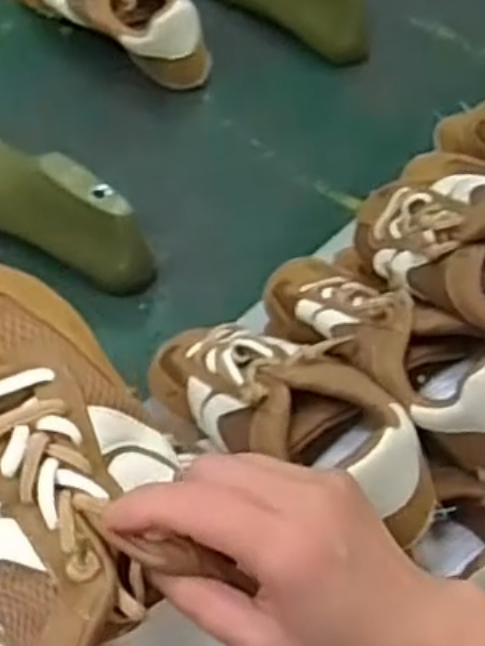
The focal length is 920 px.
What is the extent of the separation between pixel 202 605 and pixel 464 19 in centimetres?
86.3

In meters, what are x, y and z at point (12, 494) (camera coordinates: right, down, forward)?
(-0.083, 0.062, 0.329)

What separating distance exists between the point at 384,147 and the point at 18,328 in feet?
1.90

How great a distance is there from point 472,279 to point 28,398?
0.29 metres

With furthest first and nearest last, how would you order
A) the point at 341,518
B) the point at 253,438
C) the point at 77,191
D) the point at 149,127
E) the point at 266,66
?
the point at 266,66
the point at 149,127
the point at 77,191
the point at 253,438
the point at 341,518

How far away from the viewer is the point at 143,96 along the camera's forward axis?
2.989ft

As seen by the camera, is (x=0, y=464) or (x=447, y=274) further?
(x=447, y=274)

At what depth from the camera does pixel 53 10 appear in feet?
3.02

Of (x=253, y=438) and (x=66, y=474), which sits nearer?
(x=66, y=474)

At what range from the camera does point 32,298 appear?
1.215 ft

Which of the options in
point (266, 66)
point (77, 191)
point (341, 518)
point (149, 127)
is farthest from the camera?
point (266, 66)

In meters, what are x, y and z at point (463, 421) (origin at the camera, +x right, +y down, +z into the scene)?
(0.123, 0.055, 0.500)

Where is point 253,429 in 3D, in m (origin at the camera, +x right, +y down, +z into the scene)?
(0.006, 0.061, 0.519)

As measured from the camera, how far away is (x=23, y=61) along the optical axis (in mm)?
933

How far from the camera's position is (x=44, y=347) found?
35.5cm

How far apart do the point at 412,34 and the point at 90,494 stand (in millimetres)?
748

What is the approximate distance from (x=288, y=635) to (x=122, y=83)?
0.71m

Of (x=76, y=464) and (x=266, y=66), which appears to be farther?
(x=266, y=66)

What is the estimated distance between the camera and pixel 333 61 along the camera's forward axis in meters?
0.95

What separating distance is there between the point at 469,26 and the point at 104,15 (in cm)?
38.8

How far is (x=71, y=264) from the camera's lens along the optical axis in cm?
74.3

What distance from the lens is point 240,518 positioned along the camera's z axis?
0.960ft

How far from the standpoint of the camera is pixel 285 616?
0.30 m
